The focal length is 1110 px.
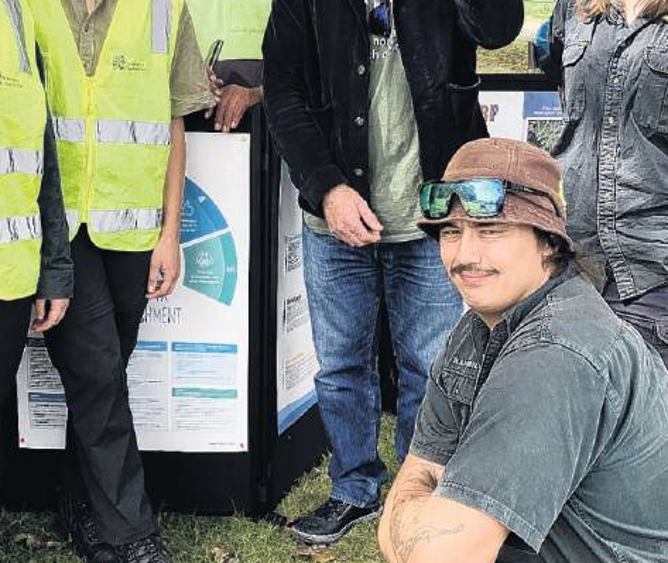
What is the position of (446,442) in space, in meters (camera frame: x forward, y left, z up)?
(2.44, -0.25, -0.35)

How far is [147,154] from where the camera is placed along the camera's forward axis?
3.19m

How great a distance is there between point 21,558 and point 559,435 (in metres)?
2.28

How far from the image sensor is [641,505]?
2.20 meters

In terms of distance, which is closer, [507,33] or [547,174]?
[547,174]

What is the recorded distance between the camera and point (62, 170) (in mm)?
3105

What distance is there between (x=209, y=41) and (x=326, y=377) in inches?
50.7

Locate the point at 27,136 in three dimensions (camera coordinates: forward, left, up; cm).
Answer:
(283, 79, 38)

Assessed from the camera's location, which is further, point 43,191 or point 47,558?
point 47,558

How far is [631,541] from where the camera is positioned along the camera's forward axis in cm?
222

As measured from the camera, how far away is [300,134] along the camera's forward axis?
11.2ft

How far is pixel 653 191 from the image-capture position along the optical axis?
300cm

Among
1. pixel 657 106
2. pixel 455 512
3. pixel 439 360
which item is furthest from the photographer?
pixel 657 106

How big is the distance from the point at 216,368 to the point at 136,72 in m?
1.12

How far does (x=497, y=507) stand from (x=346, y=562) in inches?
71.8

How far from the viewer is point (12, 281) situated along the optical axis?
283 centimetres

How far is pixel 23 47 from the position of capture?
2843 mm

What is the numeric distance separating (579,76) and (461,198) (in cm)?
102

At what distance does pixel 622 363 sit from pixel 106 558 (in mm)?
2089

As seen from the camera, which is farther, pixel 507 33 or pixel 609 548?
pixel 507 33

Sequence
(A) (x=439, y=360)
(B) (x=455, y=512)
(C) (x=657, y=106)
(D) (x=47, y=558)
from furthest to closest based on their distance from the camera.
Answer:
(D) (x=47, y=558)
(C) (x=657, y=106)
(A) (x=439, y=360)
(B) (x=455, y=512)

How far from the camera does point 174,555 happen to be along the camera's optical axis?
3748 mm

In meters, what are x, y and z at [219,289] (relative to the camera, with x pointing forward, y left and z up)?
(3.72, 0.39, -0.03)
